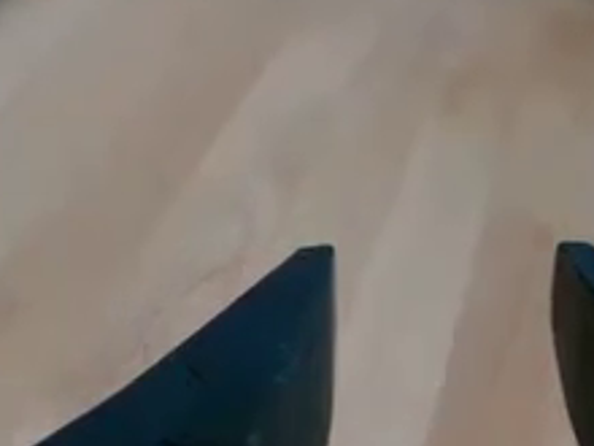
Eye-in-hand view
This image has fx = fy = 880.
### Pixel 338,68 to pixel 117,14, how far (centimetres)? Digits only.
13.1

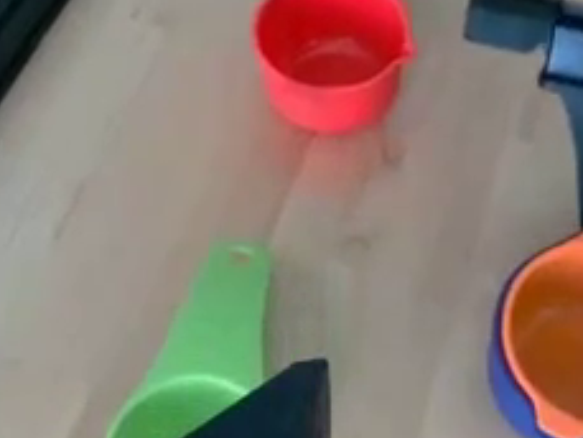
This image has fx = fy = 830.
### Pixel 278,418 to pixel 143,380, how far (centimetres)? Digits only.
29.9

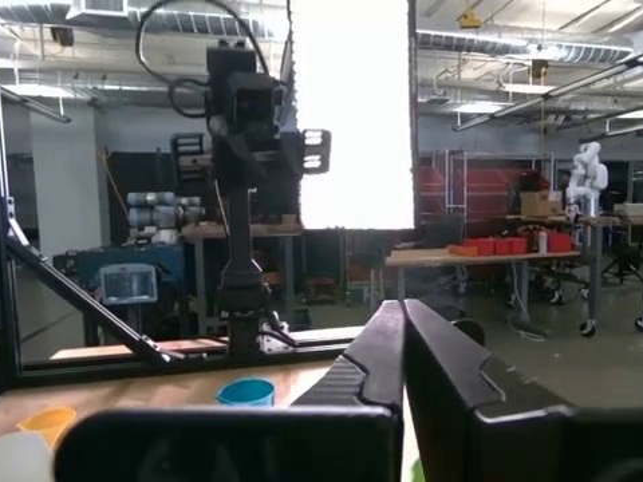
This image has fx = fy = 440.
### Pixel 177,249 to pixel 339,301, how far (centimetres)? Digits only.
139.7

